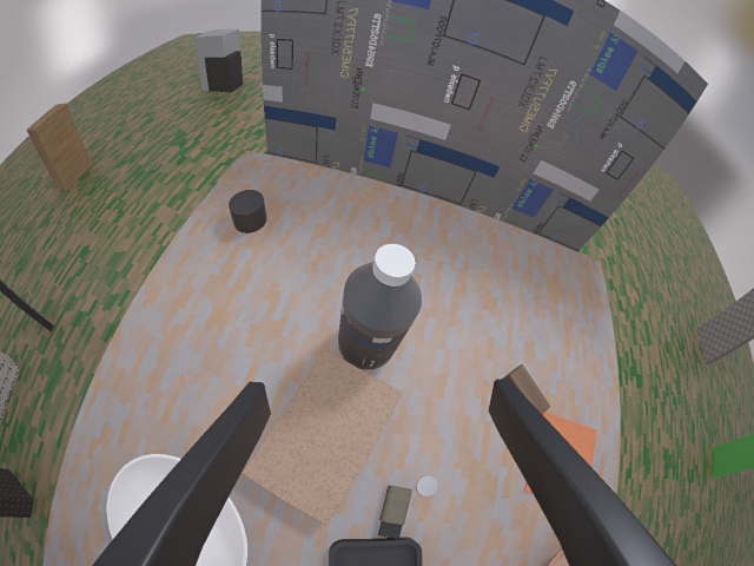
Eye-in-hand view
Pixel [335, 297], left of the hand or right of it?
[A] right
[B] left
[B]
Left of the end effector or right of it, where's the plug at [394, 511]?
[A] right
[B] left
[A]
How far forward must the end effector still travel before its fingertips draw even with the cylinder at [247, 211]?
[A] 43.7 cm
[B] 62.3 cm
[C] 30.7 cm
[C]
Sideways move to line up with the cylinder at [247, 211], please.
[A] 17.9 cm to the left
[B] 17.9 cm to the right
[A]
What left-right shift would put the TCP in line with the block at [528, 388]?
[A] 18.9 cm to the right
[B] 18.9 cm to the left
[A]
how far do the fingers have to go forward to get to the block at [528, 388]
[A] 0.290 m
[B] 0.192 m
[B]
